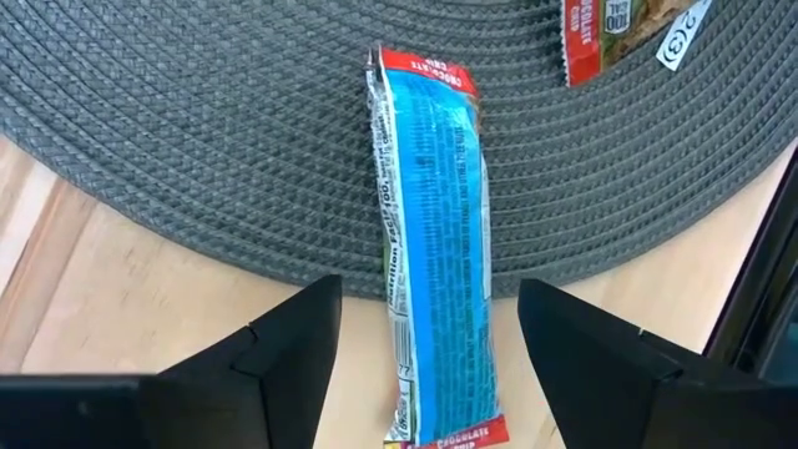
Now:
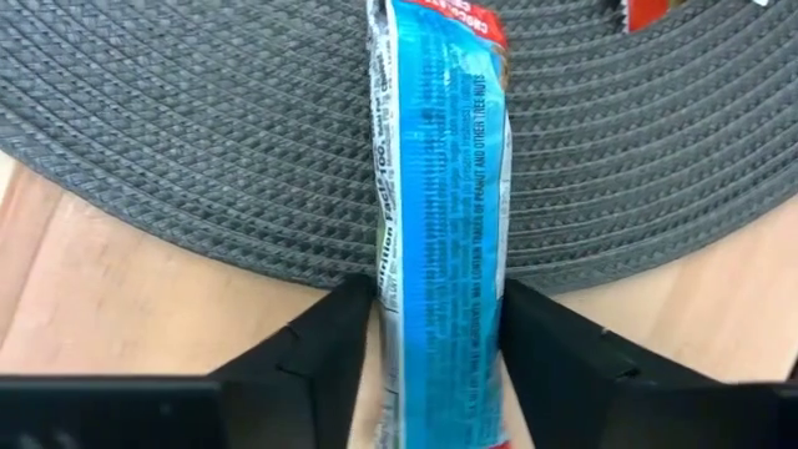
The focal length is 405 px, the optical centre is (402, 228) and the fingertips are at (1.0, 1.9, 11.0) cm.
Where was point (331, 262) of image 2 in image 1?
[324, 268]
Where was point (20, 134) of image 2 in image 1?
[64, 154]
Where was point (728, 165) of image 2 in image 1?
[649, 194]
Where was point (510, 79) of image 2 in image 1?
[479, 123]
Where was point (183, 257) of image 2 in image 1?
[198, 260]
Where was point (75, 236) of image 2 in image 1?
[105, 240]
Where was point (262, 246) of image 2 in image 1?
[267, 253]
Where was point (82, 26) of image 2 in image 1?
[123, 66]
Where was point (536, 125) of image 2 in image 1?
[496, 158]
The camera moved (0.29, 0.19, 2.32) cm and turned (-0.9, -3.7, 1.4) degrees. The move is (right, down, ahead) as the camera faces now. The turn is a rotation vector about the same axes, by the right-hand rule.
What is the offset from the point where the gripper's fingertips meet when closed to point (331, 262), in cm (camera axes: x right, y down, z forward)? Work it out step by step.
Same point in image 1: (324, 268)
Lens distortion: small
With the camera's turn undone = (324, 268) rotated by (0.9, 3.7, -1.4) degrees = (352, 263)
Parallax in x = 352 − 331 = 21 px
Pixels from centre = 352 − 402 = -50 px
Depth = (focal length × move right − pixels from centre × move ahead) ÷ parallax = (405 × 0.29 − (-50) × 2.32) ÷ 21 = (117.45 − (-116)) ÷ 21 = 233.45 ÷ 21 = 11.1 cm
Right of the camera = (x − centre x) × depth ÷ focal length = (331 − 402) × 11.1 ÷ 405 = -1.9 cm
Down from the camera = (y − centre y) × depth ÷ focal length = (262 − 228) × 11.1 ÷ 405 = 0.9 cm
Offset = (right, down, depth) − fingertips = (-1.9, 0.9, 11.1) − (1.0, 1.9, 11.0) = (-2.9, -1.0, 0.1) cm
Is that point where the fingertips would close? maybe
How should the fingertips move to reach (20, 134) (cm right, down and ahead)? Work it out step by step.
Same point in image 1: (64, 154)
Lens distortion: small
With the camera's turn undone = (64, 154) rotated by (0.9, 3.7, -1.4) degrees = (104, 159)
Parallax in x = 104 − 20 = 84 px
Pixels from centre = 104 − 402 = -298 px
Depth = (focal length × move right − pixels from centre × move ahead) ÷ parallax = (405 × 0.29 − (-298) × 2.32) ÷ 84 = (117.45 − (-691.36)) ÷ 84 = 808.81 ÷ 84 = 9.6 cm
Right of the camera = (x − centre x) × depth ÷ focal length = (20 − 402) × 9.6 ÷ 405 = -9.1 cm
Down from the camera = (y − centre y) × depth ÷ focal length = (134 − 228) × 9.6 ÷ 405 = -2.2 cm
Offset = (right, down, depth) − fingertips = (-9.1, -2.2, 9.6) − (1.0, 1.9, 11.0) = (-10.1, -4.1, -1.4) cm
Is that point where the fingertips would close? no
